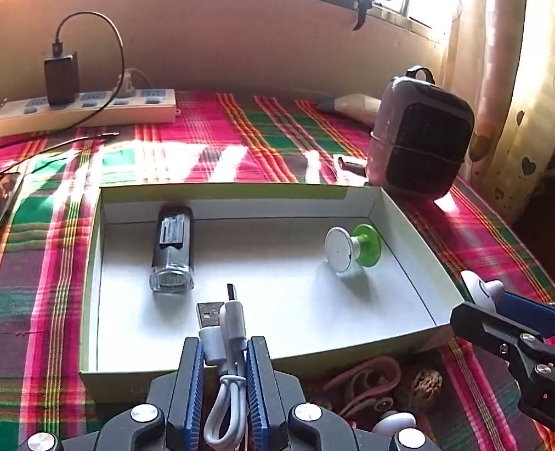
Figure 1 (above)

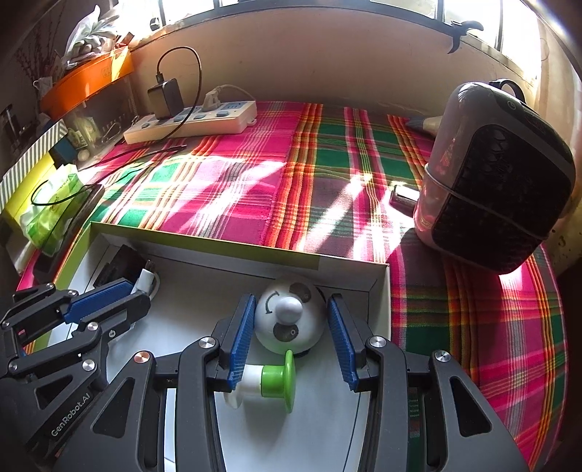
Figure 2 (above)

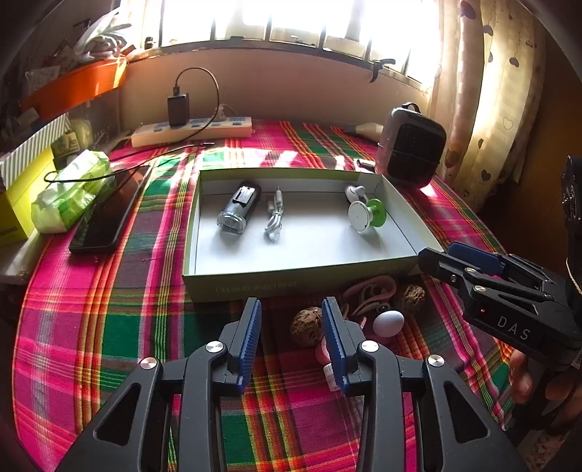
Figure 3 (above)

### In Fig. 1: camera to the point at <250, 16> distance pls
0.495 m

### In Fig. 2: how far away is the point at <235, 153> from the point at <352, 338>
0.231 m

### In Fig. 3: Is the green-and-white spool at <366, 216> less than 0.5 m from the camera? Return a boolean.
true

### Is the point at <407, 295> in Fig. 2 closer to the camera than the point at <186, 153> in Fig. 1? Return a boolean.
true

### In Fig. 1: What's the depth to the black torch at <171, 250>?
0.201 m

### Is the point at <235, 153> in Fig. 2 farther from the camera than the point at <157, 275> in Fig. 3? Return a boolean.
true

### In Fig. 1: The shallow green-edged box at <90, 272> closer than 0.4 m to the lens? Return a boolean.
true

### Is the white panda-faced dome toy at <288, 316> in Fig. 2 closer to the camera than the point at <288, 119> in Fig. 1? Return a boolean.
true

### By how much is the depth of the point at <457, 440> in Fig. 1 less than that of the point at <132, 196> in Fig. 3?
0.059 m

